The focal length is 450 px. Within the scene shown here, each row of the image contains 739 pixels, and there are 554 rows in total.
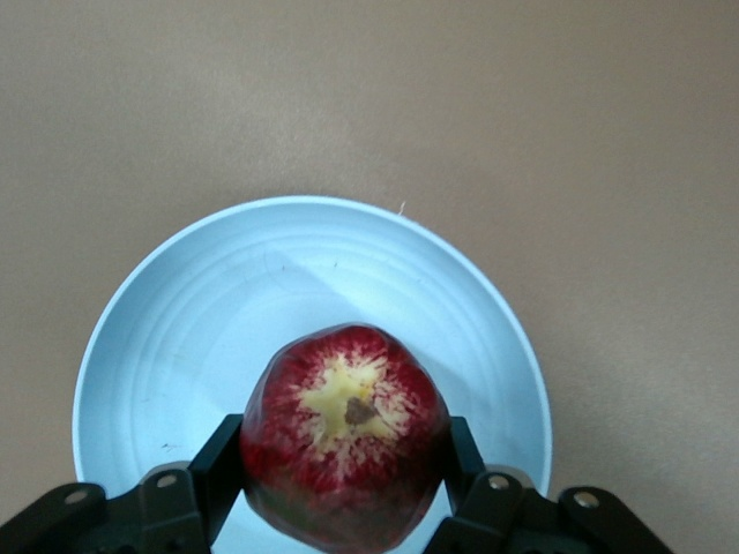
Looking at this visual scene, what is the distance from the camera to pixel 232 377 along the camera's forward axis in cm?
20.6

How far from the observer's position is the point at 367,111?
203 millimetres

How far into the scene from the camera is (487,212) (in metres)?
0.202

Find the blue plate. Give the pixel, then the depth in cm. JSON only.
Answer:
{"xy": [174, 334], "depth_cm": 20.1}

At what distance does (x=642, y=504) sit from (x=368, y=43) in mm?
245

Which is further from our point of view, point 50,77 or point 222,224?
point 50,77

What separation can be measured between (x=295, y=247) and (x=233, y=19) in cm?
11.1

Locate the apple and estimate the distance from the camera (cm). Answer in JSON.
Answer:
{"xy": [343, 433], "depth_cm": 11.3}

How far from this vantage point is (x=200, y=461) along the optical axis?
0.405 ft

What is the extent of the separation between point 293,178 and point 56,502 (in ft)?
0.487

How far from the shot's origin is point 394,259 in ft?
0.632

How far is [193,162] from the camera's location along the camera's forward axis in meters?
0.209

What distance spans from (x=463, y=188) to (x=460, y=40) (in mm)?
66

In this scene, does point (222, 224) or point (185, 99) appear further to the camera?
point (185, 99)

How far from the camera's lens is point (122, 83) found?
0.687 feet

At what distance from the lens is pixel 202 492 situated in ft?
0.386

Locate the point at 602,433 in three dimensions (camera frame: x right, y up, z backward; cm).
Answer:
(10.5, -6.9, -20.3)

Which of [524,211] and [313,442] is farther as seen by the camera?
[524,211]

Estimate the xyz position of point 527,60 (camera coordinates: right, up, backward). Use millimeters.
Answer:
(68, 99, -198)
